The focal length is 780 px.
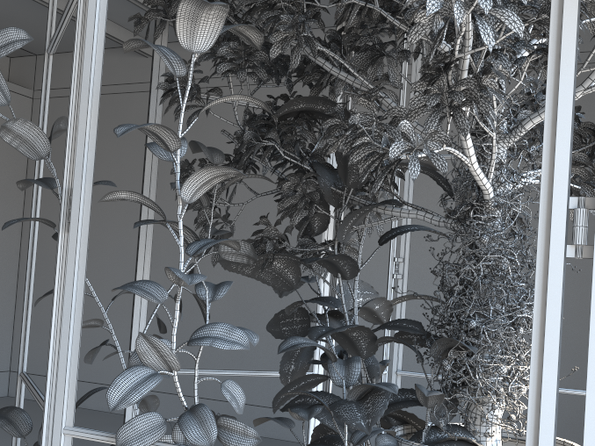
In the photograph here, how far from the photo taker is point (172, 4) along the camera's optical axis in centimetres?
284

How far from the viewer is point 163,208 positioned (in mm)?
8939

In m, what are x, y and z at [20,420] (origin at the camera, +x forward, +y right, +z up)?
(2.27, -0.81, -0.58)

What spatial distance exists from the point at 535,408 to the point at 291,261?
4.59 ft

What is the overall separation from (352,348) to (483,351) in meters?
0.46

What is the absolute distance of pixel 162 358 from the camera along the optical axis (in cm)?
160

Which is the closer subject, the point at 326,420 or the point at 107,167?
the point at 326,420

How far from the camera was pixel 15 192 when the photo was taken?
9.77m

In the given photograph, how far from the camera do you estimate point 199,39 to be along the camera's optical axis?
1579 millimetres

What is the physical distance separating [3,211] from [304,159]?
7.84 m

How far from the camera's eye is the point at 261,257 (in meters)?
2.57

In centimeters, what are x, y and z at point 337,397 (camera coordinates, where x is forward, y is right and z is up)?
(237, 12, -54)

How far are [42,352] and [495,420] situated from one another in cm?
818

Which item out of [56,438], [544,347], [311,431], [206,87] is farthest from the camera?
[206,87]

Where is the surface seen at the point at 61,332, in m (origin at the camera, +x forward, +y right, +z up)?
(1.84, -0.56, -0.26)

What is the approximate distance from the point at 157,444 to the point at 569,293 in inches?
231

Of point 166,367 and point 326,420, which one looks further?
point 326,420

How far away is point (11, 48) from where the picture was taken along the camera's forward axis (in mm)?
1977

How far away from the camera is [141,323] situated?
9.77 ft

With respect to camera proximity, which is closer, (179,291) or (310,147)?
(179,291)

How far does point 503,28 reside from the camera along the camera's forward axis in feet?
5.45

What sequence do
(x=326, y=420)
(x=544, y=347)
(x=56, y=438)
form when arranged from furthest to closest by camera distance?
1. (x=326, y=420)
2. (x=56, y=438)
3. (x=544, y=347)

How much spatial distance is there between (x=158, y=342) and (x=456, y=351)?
0.98 metres
